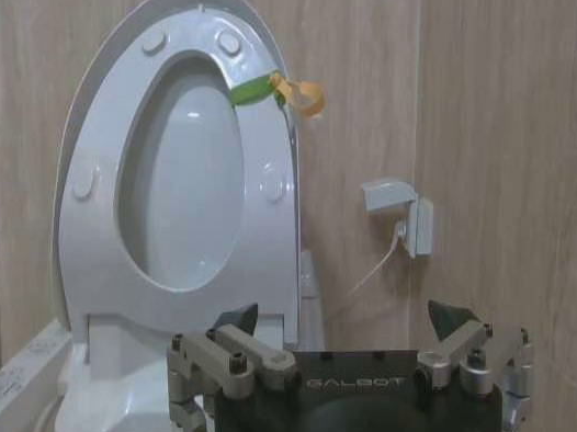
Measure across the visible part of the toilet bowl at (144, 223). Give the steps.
Actual span ~ 38.6 cm
Opposite edges: (54, 218), (298, 233)
Span in the image = sqrt((298 - 54)**2 + (233 - 218)**2) = 244 px
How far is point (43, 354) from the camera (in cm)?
62.5
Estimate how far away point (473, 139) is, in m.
0.65
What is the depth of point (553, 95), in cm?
43.7
